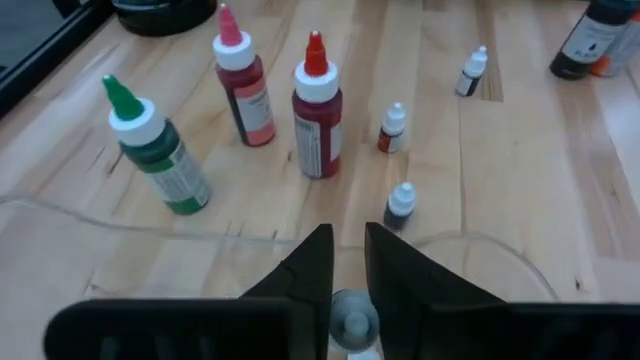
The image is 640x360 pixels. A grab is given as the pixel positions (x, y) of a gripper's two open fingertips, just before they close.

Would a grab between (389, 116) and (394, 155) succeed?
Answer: Yes

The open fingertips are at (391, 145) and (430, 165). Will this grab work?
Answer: No

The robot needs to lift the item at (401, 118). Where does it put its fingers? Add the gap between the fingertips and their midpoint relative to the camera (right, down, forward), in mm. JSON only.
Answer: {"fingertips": [[374, 118], [409, 152]], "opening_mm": 47, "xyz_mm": [59, -42, 278]}

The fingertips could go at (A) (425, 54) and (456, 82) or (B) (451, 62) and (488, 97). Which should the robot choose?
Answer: B

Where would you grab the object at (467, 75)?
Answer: [[449, 73], [489, 85]]

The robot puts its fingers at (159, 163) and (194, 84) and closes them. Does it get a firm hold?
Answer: No

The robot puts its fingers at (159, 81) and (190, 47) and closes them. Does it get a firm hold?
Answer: No

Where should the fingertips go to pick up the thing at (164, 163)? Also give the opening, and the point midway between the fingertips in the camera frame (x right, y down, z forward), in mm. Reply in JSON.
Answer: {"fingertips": [[109, 145], [158, 95]], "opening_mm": 44, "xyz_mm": [-112, -38, 192]}

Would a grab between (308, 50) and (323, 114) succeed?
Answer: Yes

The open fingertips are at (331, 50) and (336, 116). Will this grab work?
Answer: Yes

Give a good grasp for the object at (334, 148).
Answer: [[273, 71], [359, 95]]

